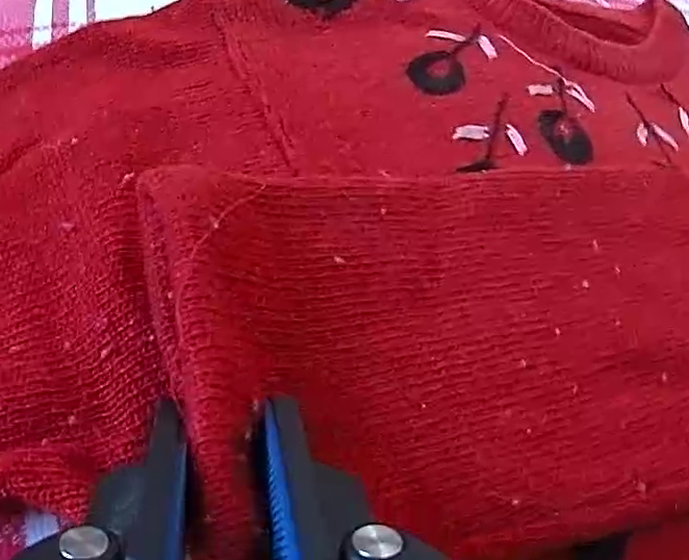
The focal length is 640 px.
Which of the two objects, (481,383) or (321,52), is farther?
(321,52)

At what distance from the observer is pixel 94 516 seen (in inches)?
3.20

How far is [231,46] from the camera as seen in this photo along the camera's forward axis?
0.645 feet

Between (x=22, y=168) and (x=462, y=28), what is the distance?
0.553ft

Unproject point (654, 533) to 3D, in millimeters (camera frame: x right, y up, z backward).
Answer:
(74, -57, -128)

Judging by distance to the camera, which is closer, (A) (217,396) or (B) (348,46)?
(A) (217,396)

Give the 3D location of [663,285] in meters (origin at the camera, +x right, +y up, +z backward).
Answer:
(0.092, -0.002, -0.168)

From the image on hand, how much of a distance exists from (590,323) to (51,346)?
5.05 inches

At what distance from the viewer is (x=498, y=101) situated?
0.211 m

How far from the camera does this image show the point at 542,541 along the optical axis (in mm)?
120

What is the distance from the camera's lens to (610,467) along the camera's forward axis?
132 mm

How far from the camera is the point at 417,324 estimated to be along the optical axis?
0.467ft

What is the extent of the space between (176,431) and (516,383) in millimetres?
77

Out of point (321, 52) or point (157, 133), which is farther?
point (321, 52)

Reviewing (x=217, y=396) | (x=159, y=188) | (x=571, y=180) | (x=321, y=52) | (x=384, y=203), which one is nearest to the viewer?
(x=217, y=396)

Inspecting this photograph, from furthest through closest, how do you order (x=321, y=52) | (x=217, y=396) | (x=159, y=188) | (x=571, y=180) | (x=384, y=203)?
1. (x=321, y=52)
2. (x=571, y=180)
3. (x=384, y=203)
4. (x=159, y=188)
5. (x=217, y=396)

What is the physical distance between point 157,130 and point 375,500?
0.113 m

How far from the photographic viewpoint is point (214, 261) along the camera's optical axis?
0.125 metres

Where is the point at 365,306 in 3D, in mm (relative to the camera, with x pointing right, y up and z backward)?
(5, -6, -140)

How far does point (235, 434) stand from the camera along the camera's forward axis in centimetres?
10.8

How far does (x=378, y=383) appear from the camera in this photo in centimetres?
13.2

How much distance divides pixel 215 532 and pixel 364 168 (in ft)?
0.359

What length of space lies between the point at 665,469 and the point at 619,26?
225 mm
